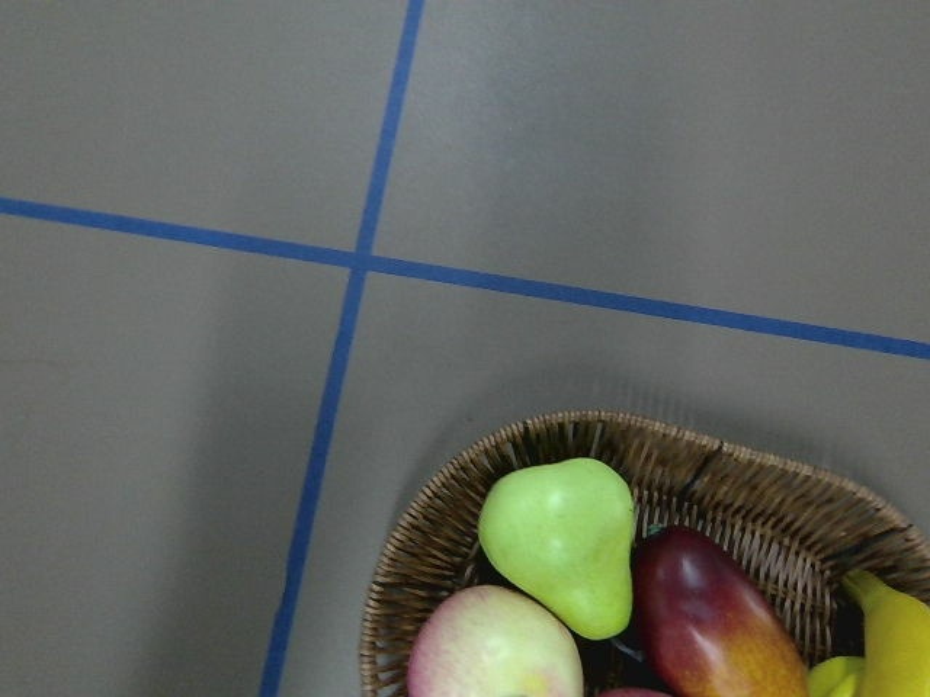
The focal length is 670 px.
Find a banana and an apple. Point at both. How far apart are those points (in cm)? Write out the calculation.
Banana: pixel (890, 639), depth ≈ 30.5 cm
Apple: pixel (487, 645), depth ≈ 30.0 cm
Gap across the image ≈ 18.4 cm
Depth gap = 30.5 − 30.0 = 0.5 cm
Straight-line distance = √(gap across the image² + depth gap²) = √(18.4² + 0.5²) = 18.4 cm
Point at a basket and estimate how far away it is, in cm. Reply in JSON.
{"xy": [480, 481], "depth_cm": 35.8}
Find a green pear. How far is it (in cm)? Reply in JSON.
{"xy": [565, 542], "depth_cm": 30.8}
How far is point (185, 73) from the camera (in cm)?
42.1
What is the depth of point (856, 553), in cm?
36.0
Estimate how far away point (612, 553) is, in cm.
31.5
